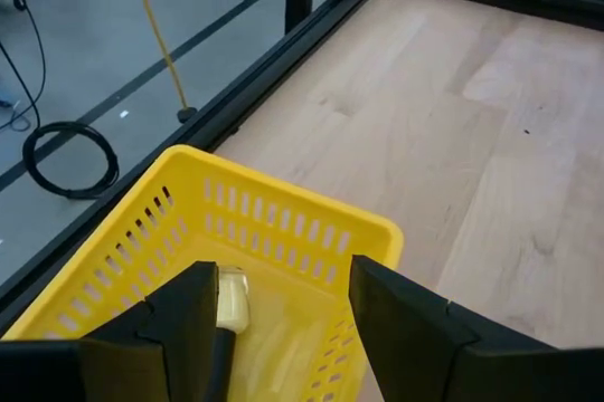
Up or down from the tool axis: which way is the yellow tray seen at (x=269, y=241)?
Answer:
down
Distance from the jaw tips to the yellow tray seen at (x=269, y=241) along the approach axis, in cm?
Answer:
6.8
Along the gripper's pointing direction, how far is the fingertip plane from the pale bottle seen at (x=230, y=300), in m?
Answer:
0.046
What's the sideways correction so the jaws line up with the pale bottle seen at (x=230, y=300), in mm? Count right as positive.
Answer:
-19
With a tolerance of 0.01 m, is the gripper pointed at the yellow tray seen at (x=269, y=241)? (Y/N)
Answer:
N
